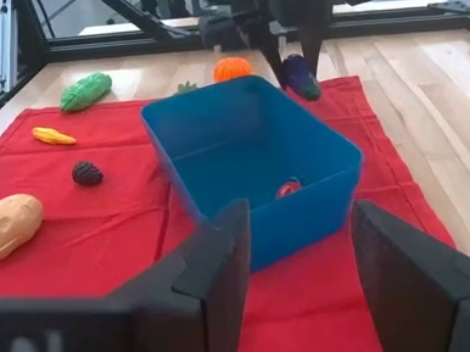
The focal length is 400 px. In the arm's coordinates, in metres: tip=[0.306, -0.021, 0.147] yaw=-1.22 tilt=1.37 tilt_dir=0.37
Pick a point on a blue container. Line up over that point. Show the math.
Blue container: pixel (239, 140)
Where the gripper would land: below the image
Offset right in the image ~ -0.052 m
Offset up in the image ~ 0.297 m
Image right, in the arm's axes = (cos(yaw), sin(yaw)) = (cos(-1.22), sin(-1.22)) = (0.344, -0.939)
Image up, in the arm's axes = (-sin(yaw), cos(yaw)) = (0.939, 0.344)
Move = offset right * image right + offset up * image up = -0.052 * (0.344, -0.939) + 0.297 * (0.939, 0.344) = (0.261, 0.151) m
Goal = tip + move = (0.306, -0.021) + (0.261, 0.151) = (0.567, 0.130) m
Distance to move = sqrt(0.261**2 + 0.151**2) = 0.302 m
Lined up to begin with (within 0.02 m)? 0.302 >= 0.02, so no
